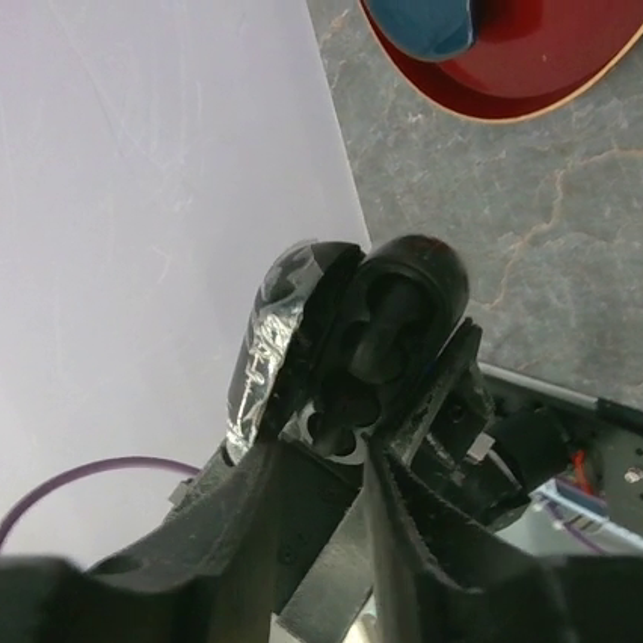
Can you confirm the red plate at column 542, row 52 lies to the right of the end effector? -> yes
Along the gripper's pointing direction, how far is the fingertip plane from the red plate at column 542, row 52? -> 0.298 meters
